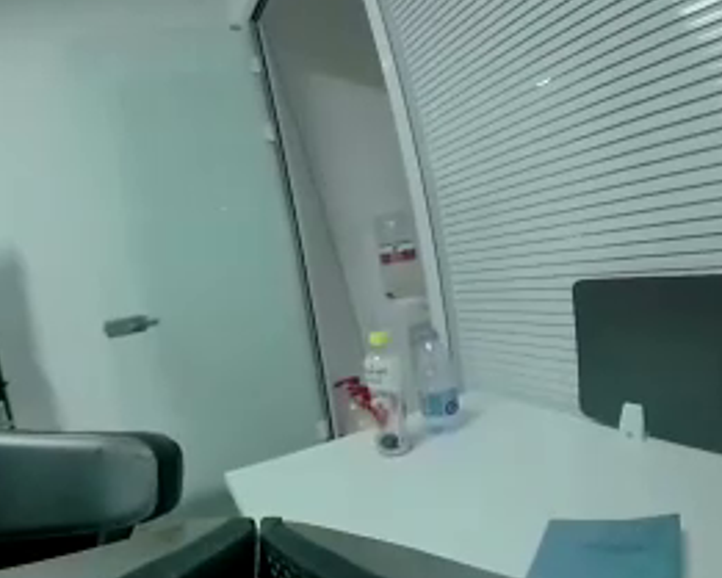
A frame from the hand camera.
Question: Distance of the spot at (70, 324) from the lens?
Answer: 1.54 m

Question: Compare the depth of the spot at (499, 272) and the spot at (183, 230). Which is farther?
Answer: the spot at (183, 230)

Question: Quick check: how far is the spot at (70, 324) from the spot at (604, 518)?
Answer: 1.90 m

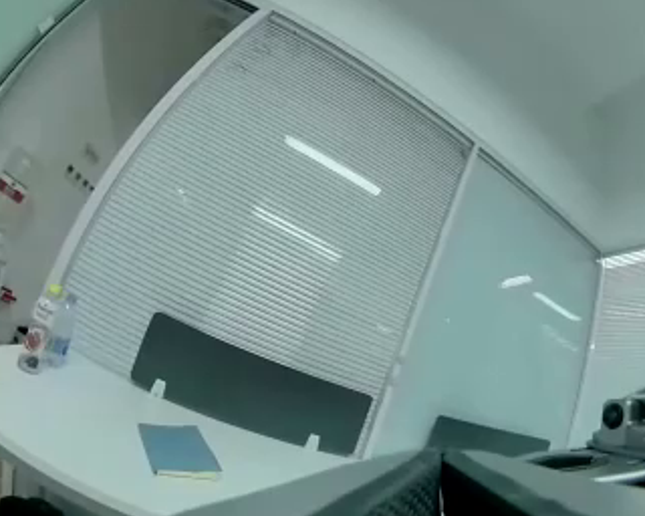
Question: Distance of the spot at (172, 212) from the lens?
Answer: 1.11 m

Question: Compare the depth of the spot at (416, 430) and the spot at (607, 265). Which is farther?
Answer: the spot at (607, 265)

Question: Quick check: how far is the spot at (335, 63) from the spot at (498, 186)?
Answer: 1.04 m

